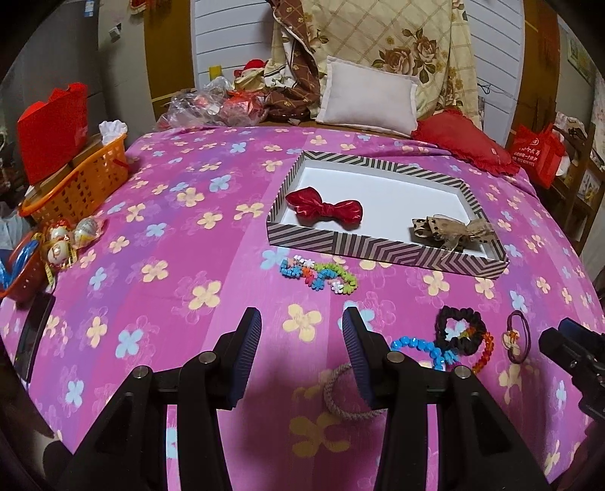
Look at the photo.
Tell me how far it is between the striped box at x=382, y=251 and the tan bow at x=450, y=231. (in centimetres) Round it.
10 cm
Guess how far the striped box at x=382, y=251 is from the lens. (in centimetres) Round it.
25 cm
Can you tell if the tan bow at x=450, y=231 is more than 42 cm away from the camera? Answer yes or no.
No
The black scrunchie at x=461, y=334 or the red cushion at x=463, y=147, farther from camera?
The red cushion
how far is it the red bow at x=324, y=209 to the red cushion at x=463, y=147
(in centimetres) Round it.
63 cm
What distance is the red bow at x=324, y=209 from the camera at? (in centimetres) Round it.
30 cm
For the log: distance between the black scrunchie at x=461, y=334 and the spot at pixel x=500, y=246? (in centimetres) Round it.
16 cm
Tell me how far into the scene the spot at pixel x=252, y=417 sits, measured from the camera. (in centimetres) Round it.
15 cm
